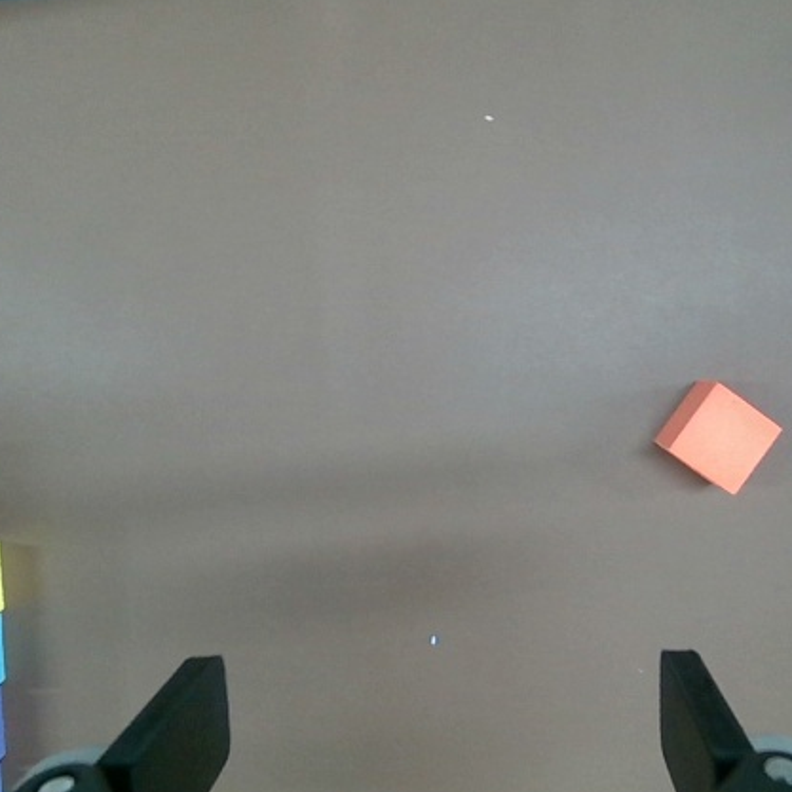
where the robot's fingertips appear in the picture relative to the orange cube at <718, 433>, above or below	below
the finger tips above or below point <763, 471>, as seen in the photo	below
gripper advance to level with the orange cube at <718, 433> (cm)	37
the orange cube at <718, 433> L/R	right
